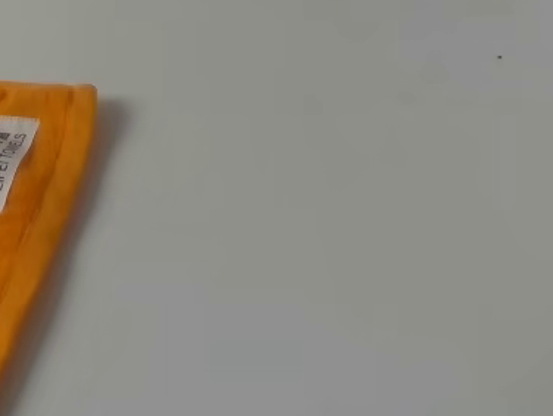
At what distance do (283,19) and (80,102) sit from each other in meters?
0.148

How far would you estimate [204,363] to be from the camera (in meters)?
0.413

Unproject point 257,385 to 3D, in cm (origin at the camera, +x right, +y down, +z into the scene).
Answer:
(-0.9, 8.0, 40.6)

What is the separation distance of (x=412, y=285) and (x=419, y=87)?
144mm

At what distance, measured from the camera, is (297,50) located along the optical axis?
0.558m

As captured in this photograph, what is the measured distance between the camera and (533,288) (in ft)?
1.450

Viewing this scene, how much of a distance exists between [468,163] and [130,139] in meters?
0.187

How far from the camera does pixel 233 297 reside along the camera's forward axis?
0.437 metres

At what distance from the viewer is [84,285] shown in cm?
44.1

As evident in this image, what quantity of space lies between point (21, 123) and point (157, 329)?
0.162 m

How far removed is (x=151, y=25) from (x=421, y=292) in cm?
25.9

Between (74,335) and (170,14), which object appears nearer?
(74,335)

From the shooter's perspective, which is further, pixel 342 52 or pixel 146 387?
pixel 342 52

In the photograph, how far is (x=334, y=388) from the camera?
1.329 feet

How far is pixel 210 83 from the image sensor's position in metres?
0.539

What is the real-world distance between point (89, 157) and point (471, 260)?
8.33 inches

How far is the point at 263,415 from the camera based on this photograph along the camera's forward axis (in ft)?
1.301

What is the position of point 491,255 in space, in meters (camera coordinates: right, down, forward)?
(0.106, 0.024, 0.454)

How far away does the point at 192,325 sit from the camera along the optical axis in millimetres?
426

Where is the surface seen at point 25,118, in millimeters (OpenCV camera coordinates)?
(-145, -52, 510)
